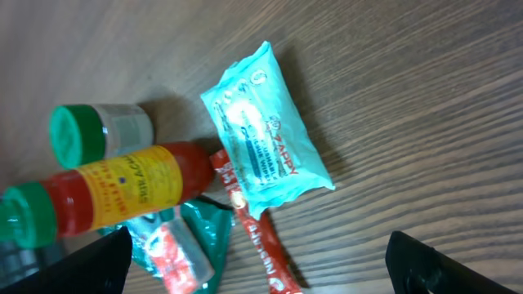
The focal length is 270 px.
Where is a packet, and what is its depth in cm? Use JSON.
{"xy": [280, 170], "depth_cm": 19.2}
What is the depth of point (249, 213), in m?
0.24
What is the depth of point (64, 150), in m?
0.27
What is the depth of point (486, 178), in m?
0.16
